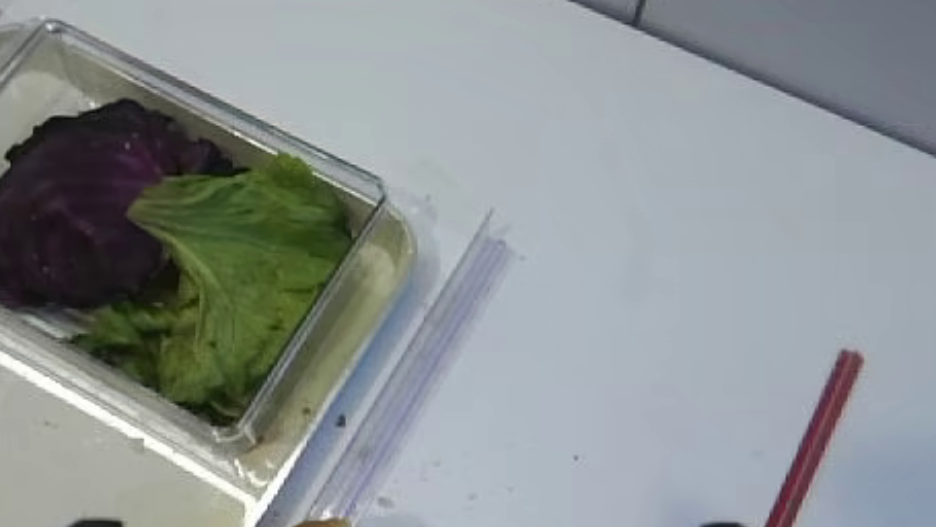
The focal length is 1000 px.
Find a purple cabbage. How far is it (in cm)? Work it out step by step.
Pixel: (48, 237)
Endpoints: (17, 305), (155, 113)
Span in pixels = √((155 - 17)² + (305 - 113)²) = 236 px
Physical span ≈ 11.1 cm
Depth = focal length · physical span / span in pixels = 1000 · 11.1 / 236 = 47.0 cm
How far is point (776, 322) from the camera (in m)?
0.474
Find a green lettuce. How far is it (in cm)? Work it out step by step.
Pixel: (254, 239)
Endpoints: (141, 382), (285, 156)
Span in pixels = √((285 - 141)² + (382 - 156)²) = 268 px
Physical span ≈ 12.1 cm
Depth = focal length · physical span / span in pixels = 1000 · 12.1 / 268 = 45.1 cm
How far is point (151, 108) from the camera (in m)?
0.492
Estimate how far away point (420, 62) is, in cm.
53.2
